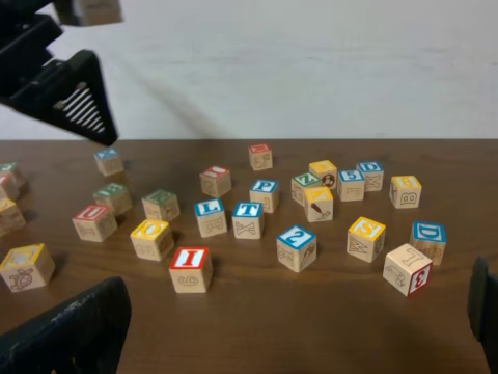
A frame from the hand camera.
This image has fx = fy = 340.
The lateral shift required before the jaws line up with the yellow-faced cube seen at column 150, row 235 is 5.9 inches left.
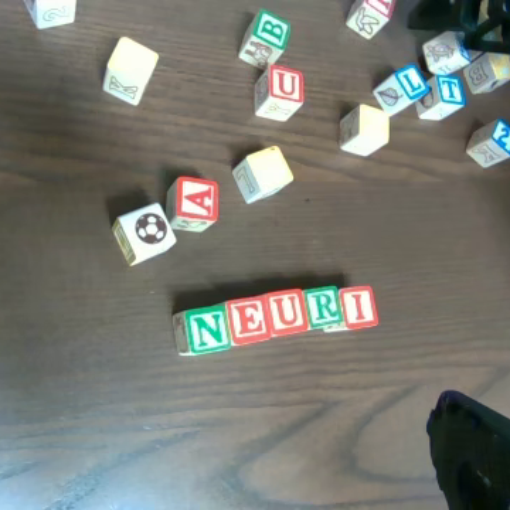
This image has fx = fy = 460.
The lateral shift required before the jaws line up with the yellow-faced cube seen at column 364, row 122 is 5.3 inches right.
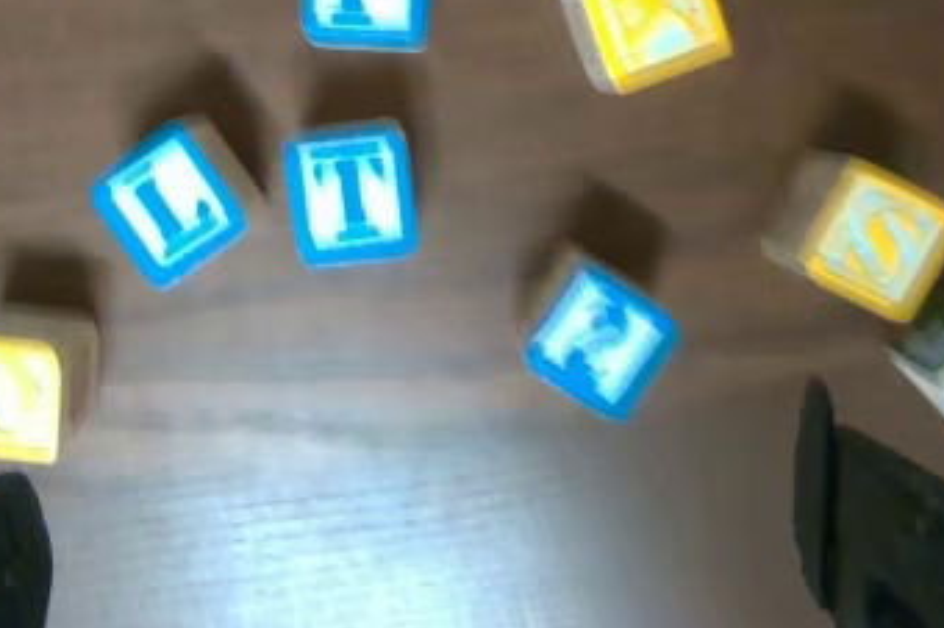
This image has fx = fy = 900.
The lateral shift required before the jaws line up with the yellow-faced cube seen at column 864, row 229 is 4.6 inches right.
